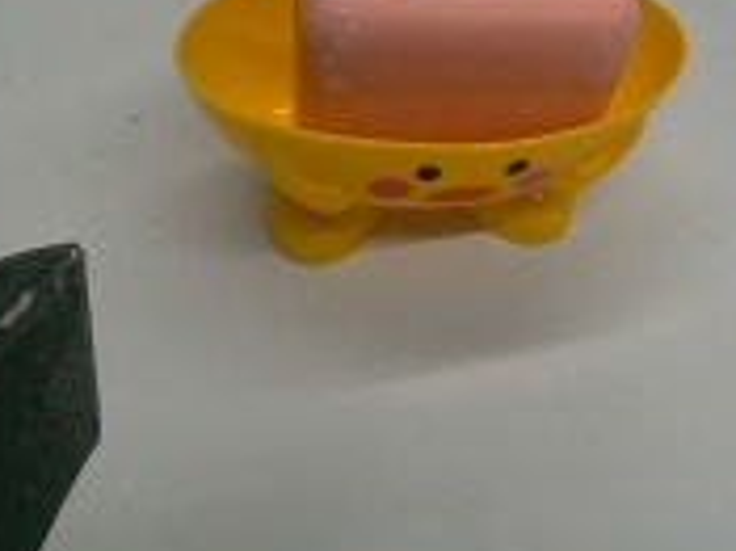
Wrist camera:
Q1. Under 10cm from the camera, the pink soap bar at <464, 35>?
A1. no

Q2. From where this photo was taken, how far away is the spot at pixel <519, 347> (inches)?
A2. It's 9.4in away.

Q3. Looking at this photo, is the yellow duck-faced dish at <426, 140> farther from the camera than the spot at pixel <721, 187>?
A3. no

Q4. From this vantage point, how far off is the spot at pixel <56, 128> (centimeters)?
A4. Roughly 26.9cm.

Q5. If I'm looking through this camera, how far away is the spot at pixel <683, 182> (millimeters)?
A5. That's 279mm.

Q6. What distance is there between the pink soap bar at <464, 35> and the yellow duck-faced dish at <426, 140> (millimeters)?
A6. The distance is about 28mm.

